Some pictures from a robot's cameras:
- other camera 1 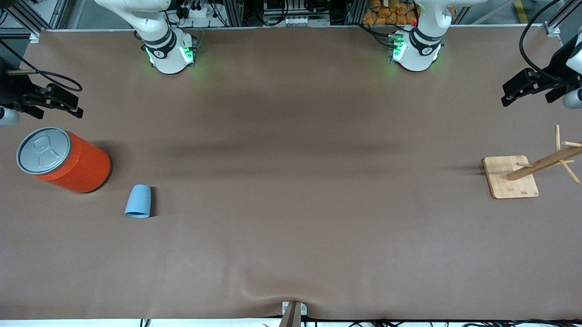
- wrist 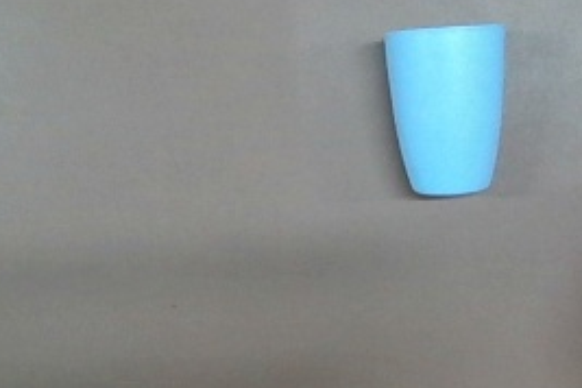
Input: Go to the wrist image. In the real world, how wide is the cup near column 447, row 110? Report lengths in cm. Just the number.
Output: 7
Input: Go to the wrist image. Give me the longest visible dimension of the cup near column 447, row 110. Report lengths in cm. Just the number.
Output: 11
